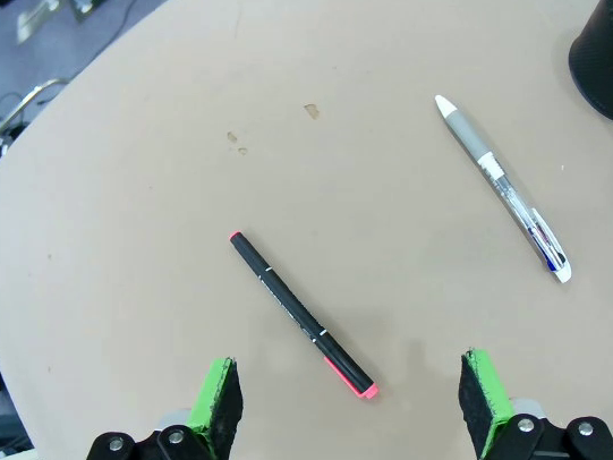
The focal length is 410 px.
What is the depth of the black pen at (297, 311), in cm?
25.3
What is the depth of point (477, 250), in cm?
24.0
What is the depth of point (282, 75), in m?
0.273
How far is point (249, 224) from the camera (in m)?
0.263
